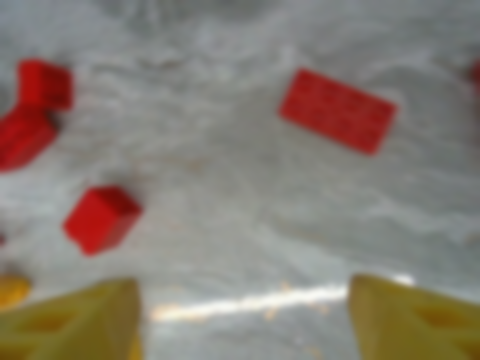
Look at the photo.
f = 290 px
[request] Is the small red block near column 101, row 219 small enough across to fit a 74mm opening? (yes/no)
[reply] yes
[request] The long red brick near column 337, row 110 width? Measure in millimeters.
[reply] The real width of the long red brick near column 337, row 110 is roughly 32mm.
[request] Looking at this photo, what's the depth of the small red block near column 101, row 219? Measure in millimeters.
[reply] The distance between the camera and the small red block near column 101, row 219 comes out to 200mm.
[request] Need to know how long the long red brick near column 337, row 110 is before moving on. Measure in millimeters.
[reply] From one end to the other, the long red brick near column 337, row 110 is roughly 64mm.
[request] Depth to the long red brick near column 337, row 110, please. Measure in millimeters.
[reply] In this image, the depth of the long red brick near column 337, row 110 is roughly 177mm.
